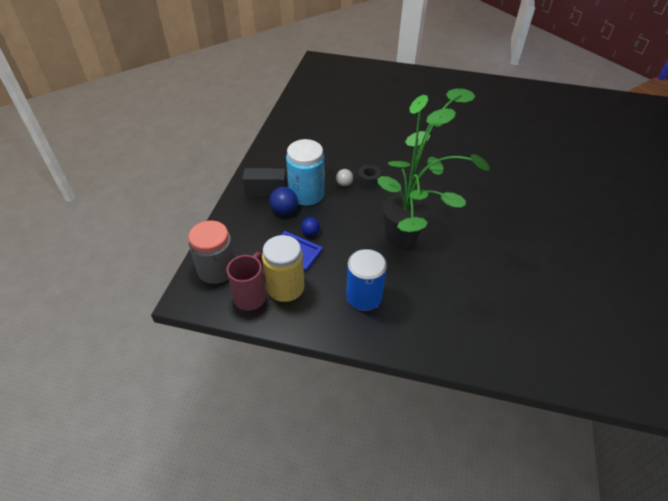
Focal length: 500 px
> I'd like the distance from the camera to the spot at pixel (297, 290).
Approx. 999 mm
> Is the ball @ (283, 200) set back farther from the camera than the jar @ (210, 250)? Reply YES or NO.
YES
> Please tell me the depth of the mug @ (250, 289) as seen from the camera.
Approx. 952 mm
> How far is the spot at pixel (307, 159) from me, looking through this camera?
Approx. 1105 mm
> Judging by depth only, is the spot at pixel (314, 229) nearer to the viewer than the spot at pixel (47, 226)? Reply YES or NO.
YES
> What's the z-distance of the spot at pixel (349, 134) from the camera?
Approx. 1407 mm
